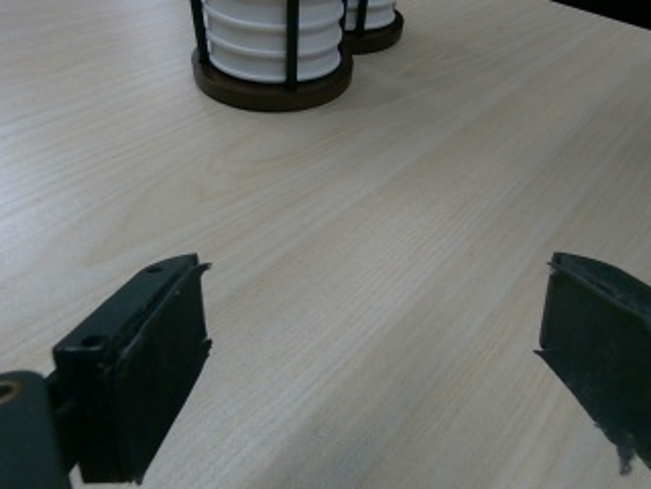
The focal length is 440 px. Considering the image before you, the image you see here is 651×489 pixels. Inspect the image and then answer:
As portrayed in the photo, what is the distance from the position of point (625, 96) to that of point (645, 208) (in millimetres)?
137

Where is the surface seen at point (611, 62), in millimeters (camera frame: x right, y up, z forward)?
(239, 152, 358)

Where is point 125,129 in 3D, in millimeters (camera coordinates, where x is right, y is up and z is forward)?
(-111, 64, 248)

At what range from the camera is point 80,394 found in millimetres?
64

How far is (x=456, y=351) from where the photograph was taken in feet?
0.524

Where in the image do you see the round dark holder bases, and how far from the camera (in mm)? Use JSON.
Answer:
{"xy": [273, 86], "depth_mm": 265}

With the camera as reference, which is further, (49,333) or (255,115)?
(255,115)

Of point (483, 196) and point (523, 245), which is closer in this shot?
point (523, 245)

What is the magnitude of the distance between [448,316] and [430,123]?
14.5cm

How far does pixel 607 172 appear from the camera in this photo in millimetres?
246

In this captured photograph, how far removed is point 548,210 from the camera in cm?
21.9

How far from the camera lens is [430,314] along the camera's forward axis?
171 mm

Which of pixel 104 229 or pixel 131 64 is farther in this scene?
pixel 131 64

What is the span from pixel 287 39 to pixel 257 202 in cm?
9.8

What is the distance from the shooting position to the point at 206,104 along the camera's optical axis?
271mm

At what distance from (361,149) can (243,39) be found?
0.298 ft

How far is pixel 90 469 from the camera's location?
0.224ft

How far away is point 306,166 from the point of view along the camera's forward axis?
0.234m
